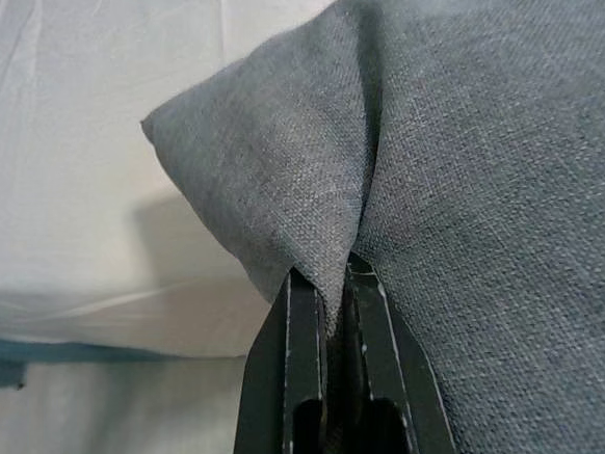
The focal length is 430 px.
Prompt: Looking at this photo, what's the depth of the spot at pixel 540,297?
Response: Around 3.2 in.

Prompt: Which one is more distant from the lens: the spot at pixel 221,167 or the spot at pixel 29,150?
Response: The spot at pixel 29,150.

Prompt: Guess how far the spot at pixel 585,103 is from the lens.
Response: Around 3.5 in.

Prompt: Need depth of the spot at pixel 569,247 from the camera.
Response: Around 3.2 in.

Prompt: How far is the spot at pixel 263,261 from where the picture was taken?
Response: Around 4.2 in.

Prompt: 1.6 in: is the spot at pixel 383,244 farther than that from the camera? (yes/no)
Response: Yes.

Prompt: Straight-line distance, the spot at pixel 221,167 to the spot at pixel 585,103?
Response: Around 3.5 in.

